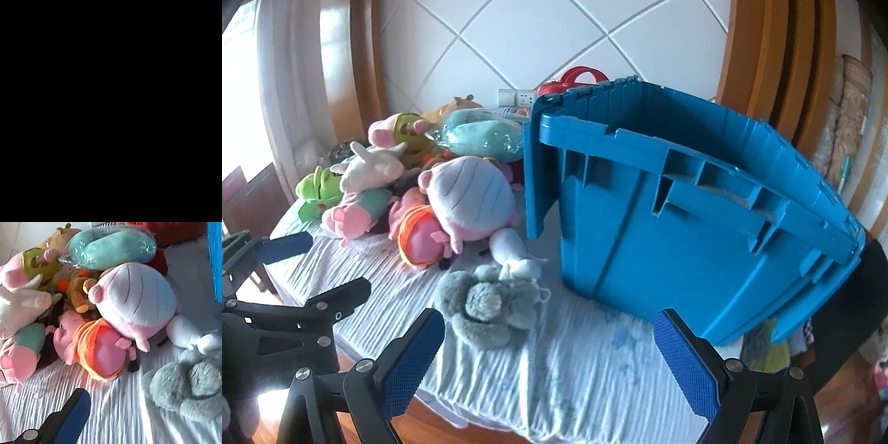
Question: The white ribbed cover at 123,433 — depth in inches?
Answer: about 13.2 inches

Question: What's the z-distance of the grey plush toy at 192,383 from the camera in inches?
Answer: about 11.6 inches

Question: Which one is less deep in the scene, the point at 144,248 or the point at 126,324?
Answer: the point at 126,324

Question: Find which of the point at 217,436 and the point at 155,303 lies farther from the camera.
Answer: the point at 155,303

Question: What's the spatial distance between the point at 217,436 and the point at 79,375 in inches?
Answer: about 11.9 inches

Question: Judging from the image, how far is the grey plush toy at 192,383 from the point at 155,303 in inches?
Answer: about 6.3 inches

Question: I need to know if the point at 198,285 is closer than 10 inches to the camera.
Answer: no

